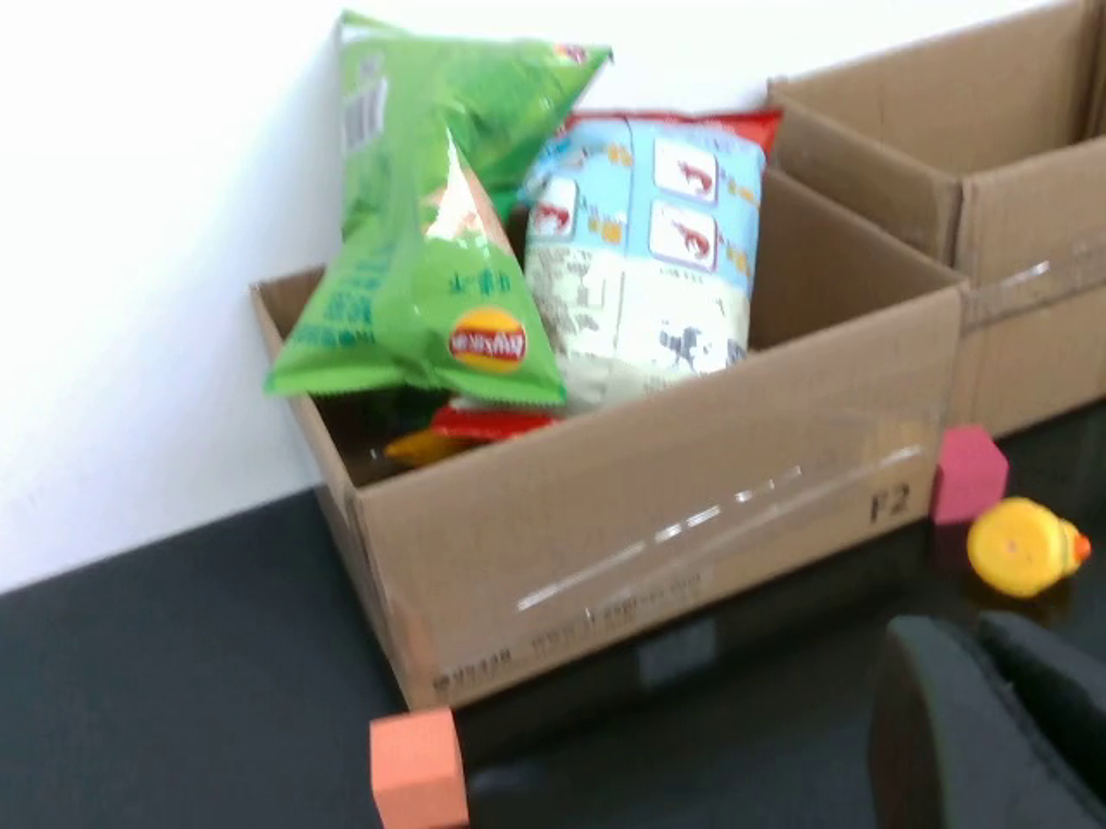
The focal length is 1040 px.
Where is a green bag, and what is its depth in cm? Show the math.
Position in the image: (424, 303)
Endpoints: (416, 386), (465, 41)
Apparent span = √((465 - 416)² + (386 - 41)²) = 348 px
True span ≈ 15.5 cm
Depth = focal length × true span / apparent span = 1040 × 15.5 / 348 = 46.3 cm
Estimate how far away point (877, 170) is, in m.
0.575
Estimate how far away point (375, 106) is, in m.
0.477
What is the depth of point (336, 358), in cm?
46.2
